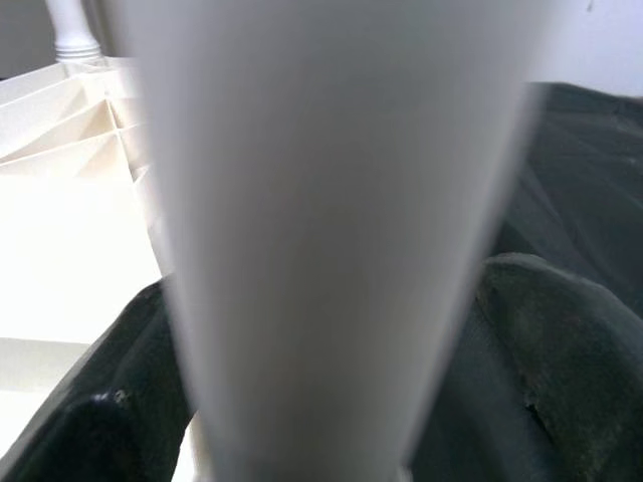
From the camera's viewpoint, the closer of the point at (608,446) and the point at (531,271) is the point at (608,446).
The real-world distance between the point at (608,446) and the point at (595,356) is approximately 13 mm.
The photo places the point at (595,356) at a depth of 64 mm.
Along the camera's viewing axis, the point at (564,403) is 67 mm out.
